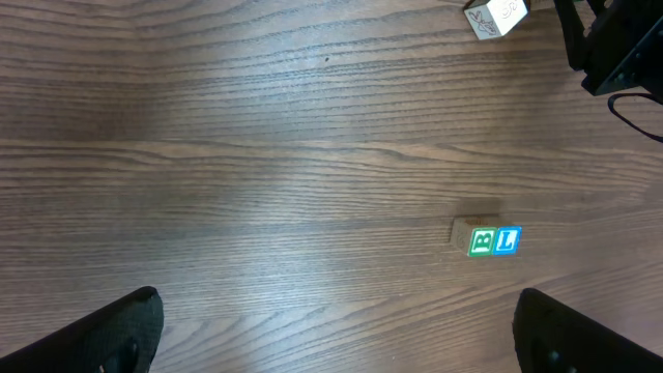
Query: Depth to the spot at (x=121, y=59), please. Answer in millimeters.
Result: 225 mm.
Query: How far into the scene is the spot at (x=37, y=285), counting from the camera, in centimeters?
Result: About 24.9 cm from the camera.
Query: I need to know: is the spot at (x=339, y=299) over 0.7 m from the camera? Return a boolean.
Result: False
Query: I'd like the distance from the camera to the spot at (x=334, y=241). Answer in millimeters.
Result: Estimated at 315 mm.
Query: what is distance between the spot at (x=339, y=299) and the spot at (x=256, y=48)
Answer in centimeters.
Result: Somewhere around 24.1 cm.
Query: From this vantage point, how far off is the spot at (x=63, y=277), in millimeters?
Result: The depth is 253 mm.
